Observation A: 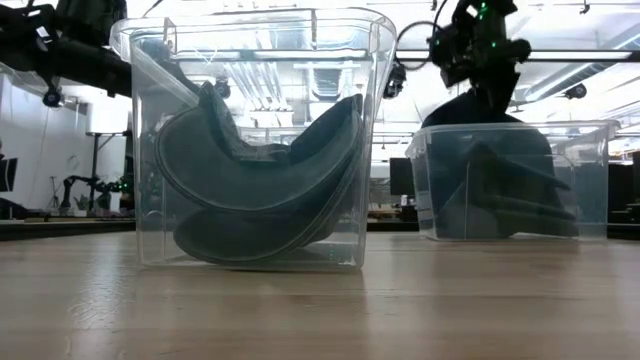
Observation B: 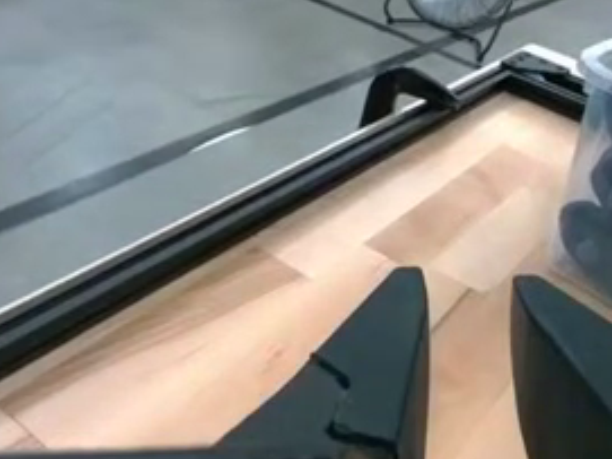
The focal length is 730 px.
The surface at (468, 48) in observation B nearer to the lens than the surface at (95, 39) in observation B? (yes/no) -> no
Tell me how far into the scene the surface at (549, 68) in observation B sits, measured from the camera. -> 74cm
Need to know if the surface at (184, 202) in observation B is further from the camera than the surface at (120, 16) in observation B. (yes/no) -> no
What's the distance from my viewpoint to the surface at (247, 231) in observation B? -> 49cm
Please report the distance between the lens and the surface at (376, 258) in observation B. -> 48cm
